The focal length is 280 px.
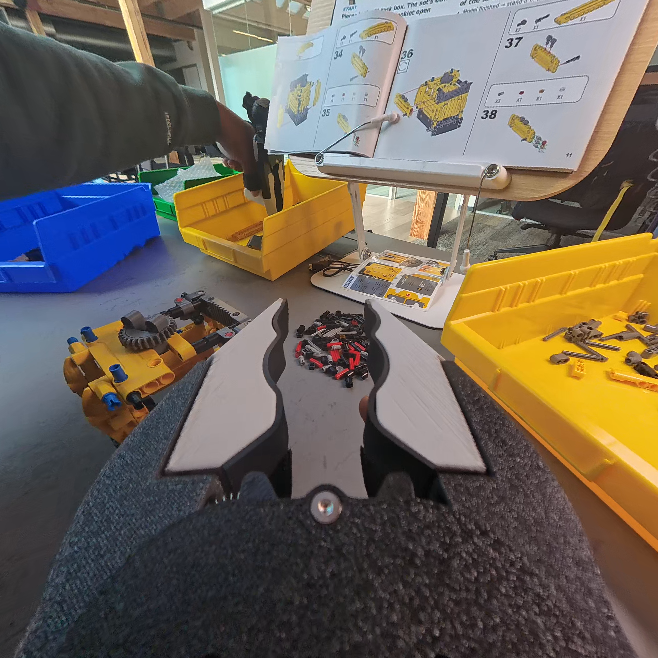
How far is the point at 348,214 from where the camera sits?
0.528 metres

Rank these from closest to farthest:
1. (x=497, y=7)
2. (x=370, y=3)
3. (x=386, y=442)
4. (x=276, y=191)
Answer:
(x=386, y=442), (x=497, y=7), (x=370, y=3), (x=276, y=191)

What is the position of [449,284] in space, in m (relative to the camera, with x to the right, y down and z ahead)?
(0.182, -0.066, 0.417)

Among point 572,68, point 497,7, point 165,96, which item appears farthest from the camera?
point 165,96

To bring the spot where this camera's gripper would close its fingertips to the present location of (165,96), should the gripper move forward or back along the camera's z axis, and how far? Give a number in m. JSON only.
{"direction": "forward", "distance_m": 0.174}

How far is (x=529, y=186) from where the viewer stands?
249 millimetres

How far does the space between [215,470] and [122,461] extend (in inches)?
0.86

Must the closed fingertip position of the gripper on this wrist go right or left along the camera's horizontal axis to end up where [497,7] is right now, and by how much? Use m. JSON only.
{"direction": "right", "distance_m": 0.150}

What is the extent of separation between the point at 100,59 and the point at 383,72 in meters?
0.286

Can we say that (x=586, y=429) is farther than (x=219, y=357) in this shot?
Yes

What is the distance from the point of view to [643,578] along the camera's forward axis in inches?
5.89

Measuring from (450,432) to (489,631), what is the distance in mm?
36

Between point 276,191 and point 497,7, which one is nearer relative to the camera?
point 497,7

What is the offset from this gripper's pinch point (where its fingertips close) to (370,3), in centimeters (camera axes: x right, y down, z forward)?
(4.6, -33.9, 14.7)

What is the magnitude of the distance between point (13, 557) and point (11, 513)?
0.031 m

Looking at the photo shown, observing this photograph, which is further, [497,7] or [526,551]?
[497,7]

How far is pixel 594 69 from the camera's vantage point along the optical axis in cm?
21.4

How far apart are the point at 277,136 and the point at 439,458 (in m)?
0.441

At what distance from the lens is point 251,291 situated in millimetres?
408

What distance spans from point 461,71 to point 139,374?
14.36 inches

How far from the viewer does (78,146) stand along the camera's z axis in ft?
0.865

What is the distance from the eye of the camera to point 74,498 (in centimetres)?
18.3

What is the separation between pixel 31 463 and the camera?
0.661ft

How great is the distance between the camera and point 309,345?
29.9cm

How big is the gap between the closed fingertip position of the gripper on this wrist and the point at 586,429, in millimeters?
170

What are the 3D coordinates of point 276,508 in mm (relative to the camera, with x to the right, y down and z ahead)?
(-10, 33, 51)

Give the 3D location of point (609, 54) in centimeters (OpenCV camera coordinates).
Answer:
(21.3, -20.9, 21.0)
